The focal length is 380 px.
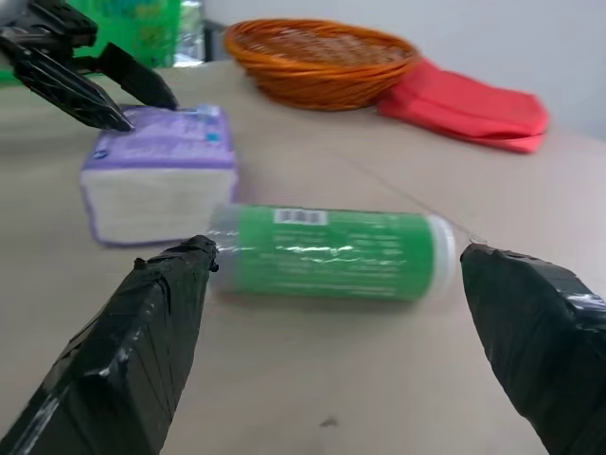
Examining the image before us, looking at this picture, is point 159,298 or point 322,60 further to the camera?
point 322,60

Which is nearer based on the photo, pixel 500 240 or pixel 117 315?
pixel 117 315

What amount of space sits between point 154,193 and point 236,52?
0.28 metres

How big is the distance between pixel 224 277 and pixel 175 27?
1.884ft

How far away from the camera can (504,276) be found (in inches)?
3.18

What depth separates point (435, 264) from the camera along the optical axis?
0.704 feet

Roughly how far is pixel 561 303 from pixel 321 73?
39.8 centimetres

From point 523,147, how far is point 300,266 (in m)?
0.37

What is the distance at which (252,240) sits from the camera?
8.17 inches

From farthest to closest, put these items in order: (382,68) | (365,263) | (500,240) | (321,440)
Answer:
(382,68)
(500,240)
(365,263)
(321,440)

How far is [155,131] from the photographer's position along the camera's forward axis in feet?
0.87

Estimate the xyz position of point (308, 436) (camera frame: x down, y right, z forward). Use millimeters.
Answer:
(87, 4, 154)

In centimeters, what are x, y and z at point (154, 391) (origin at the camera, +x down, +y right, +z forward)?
(2.9, -2.5, 6.5)

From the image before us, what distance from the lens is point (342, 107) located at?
0.48 m

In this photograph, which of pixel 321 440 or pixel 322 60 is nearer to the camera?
pixel 321 440

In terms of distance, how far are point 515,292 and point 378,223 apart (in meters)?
0.15

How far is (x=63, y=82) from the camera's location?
0.794 feet

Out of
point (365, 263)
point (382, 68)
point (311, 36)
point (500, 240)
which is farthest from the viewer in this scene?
point (311, 36)

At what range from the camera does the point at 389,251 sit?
21.3 centimetres

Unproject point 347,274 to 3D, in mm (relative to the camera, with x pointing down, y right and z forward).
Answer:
(26, 28, 211)

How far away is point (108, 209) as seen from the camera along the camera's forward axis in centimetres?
23.7

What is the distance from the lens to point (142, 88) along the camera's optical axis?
1.004 ft

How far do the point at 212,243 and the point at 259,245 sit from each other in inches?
3.98
